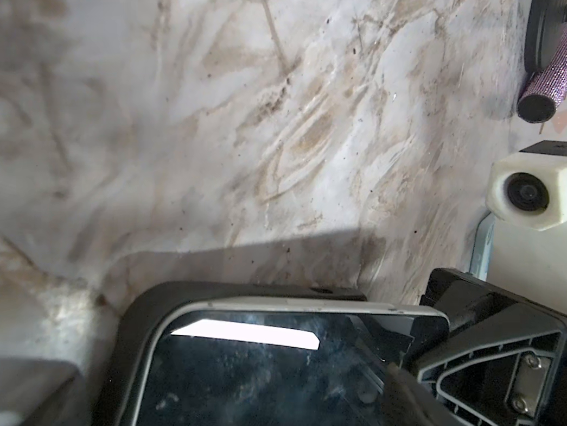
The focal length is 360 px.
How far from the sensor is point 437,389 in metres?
0.18

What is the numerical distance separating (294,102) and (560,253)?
0.16 meters

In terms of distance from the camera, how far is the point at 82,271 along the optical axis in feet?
0.28

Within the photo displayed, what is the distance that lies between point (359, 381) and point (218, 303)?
3.04 inches

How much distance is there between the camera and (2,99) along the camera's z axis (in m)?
0.06

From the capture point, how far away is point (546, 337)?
19.6 cm

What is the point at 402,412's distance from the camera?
0.09 m

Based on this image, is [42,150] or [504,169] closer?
[42,150]

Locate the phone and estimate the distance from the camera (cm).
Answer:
(256, 411), 12.1 cm

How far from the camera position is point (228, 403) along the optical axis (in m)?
0.11

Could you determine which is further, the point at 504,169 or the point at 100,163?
the point at 504,169

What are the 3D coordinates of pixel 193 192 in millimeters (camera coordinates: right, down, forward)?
(-28, -6, 107)

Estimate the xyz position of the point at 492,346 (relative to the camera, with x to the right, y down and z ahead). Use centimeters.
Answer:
(9.5, 5.7, 19.0)

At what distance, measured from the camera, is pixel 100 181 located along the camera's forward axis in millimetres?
83

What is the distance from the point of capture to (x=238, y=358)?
110 millimetres

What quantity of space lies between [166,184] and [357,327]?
3.49 inches

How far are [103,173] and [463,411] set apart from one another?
198 mm
